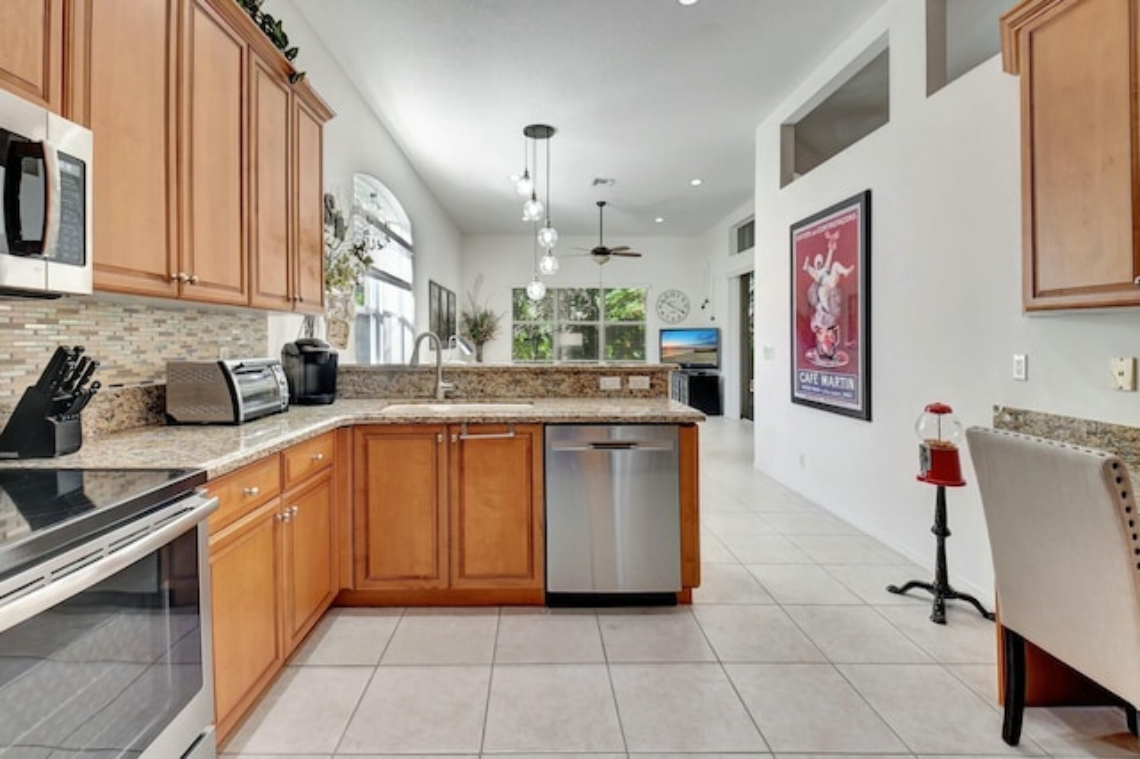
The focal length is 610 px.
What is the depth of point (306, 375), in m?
3.08
